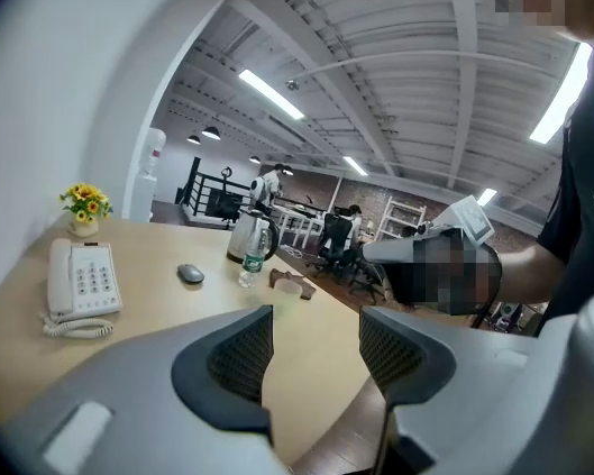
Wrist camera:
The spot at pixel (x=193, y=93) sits 10.6 feet from the camera.
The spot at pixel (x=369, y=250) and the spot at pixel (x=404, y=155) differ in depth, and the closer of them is the spot at pixel (x=369, y=250).
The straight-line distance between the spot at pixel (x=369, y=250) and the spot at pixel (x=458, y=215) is 0.4 feet.
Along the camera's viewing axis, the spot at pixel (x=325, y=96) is 8.0 feet out.
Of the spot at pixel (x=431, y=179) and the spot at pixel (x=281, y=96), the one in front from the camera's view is the spot at pixel (x=281, y=96).
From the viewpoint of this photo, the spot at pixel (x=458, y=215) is 0.5 feet away.
